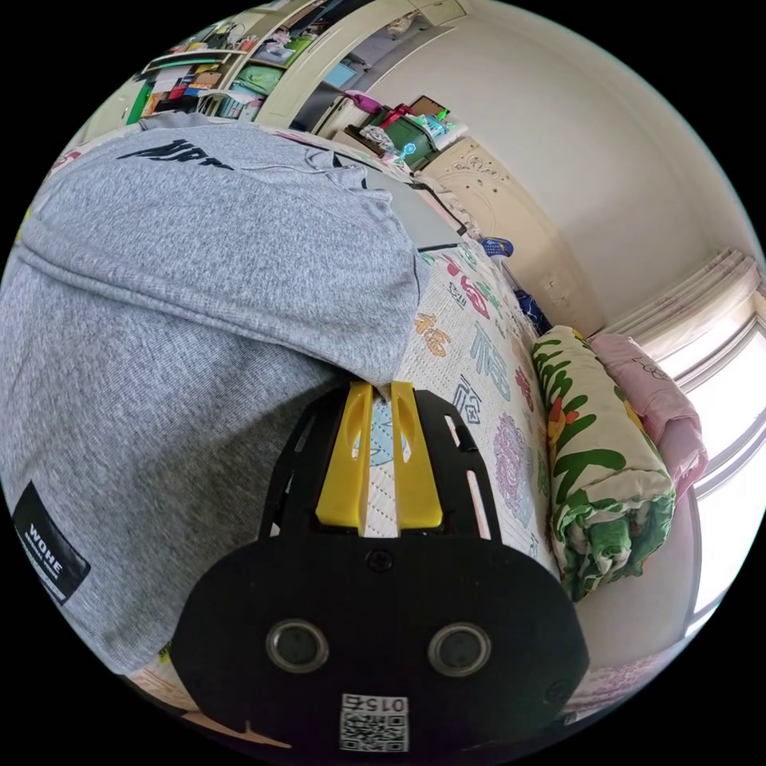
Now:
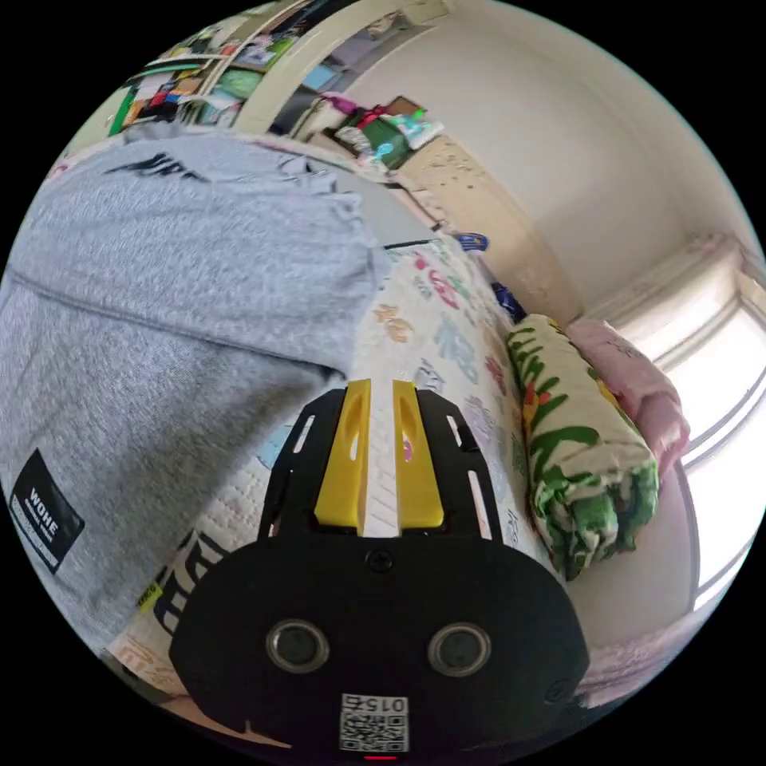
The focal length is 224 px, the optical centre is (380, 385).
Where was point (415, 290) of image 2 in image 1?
[450, 298]
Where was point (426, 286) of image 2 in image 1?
[459, 294]
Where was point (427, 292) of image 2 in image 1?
[461, 300]
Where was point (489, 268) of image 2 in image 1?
[512, 274]
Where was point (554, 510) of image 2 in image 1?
[572, 532]
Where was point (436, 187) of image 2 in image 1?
[461, 190]
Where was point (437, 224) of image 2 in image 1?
[463, 227]
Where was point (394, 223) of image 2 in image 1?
[425, 224]
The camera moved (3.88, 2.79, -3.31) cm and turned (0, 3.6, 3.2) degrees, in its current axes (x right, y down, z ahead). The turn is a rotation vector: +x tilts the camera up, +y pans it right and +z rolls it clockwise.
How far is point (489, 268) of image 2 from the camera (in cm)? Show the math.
In image 1: (512, 274)
Lens distortion: too large to triangulate
Depth by eye ≈ 217.7 cm
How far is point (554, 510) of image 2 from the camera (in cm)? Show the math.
In image 1: (572, 532)
Lens distortion: too large to triangulate
Depth by eye ≈ 49.1 cm
